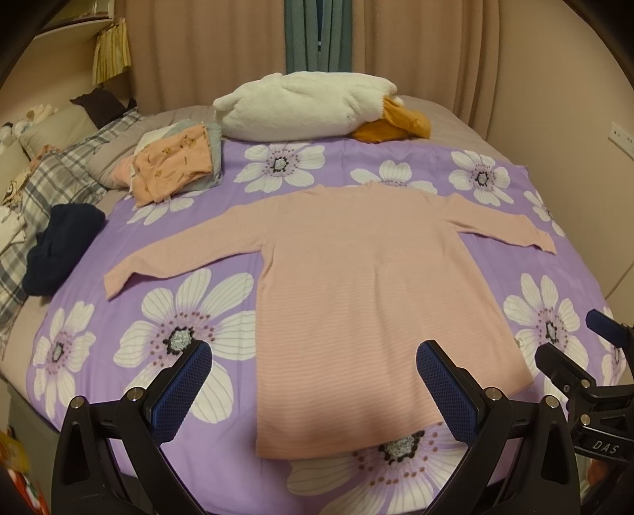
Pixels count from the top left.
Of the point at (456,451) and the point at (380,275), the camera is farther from the point at (380,275).
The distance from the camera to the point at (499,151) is 41 inches.
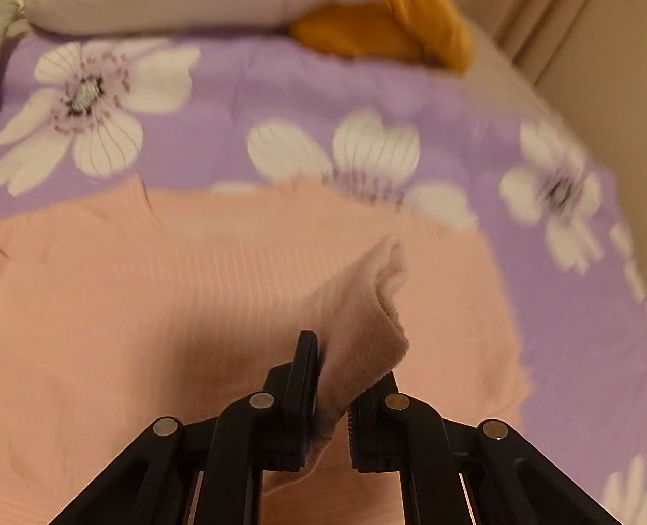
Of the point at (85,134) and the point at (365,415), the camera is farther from the point at (85,134).
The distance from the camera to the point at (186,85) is 9 inches.
